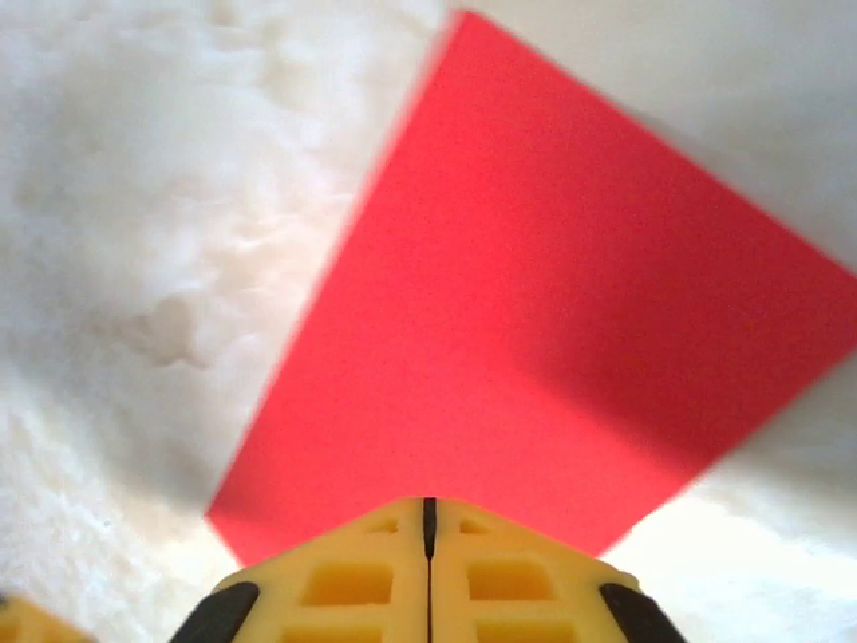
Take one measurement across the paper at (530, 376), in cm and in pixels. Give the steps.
Actual size ≈ 10.2 cm
Edge pixels: (329, 272), (704, 467)
Apparent size = √((704 − 329)² + (467 − 272)²) = 423 px
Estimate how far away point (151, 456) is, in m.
0.221
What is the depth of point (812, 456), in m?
0.094
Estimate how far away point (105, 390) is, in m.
0.232
